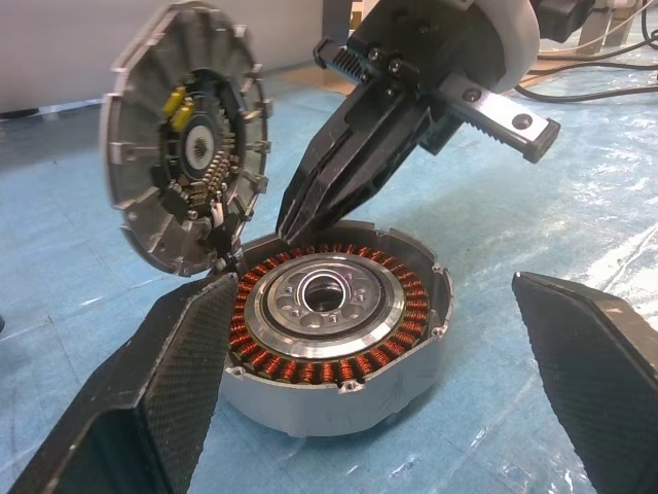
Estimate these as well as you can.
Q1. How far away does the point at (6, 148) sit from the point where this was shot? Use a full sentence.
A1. The range from the camera to the point at (6, 148) is 16.6 inches.

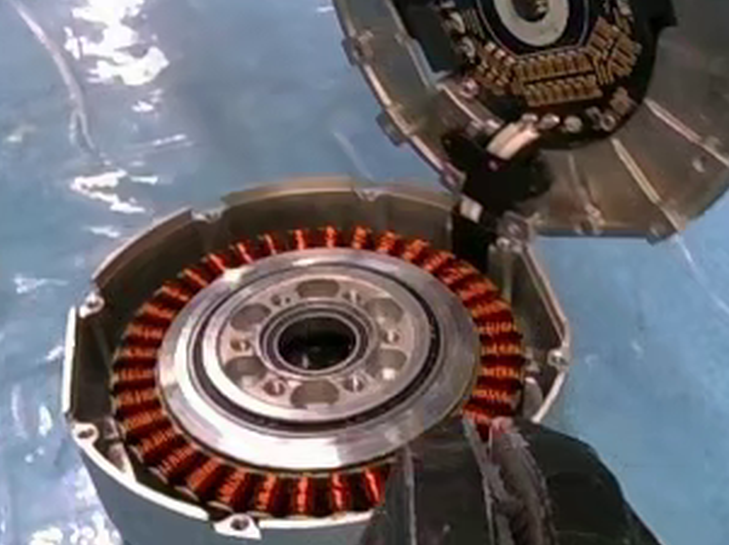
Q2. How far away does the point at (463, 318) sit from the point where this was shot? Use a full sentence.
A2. The range from the camera to the point at (463, 318) is 7.1 inches.

